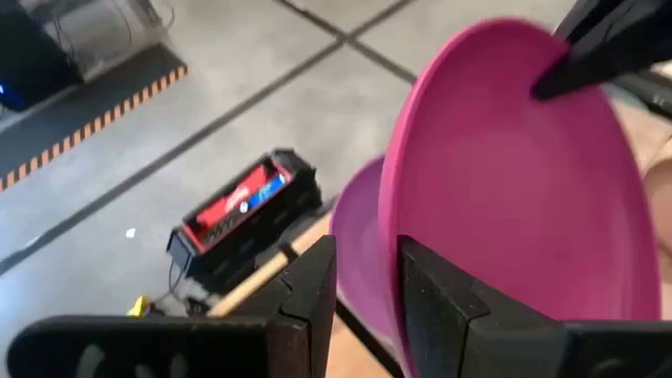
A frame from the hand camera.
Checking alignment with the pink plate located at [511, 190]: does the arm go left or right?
right
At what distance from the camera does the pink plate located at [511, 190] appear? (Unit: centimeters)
16.8
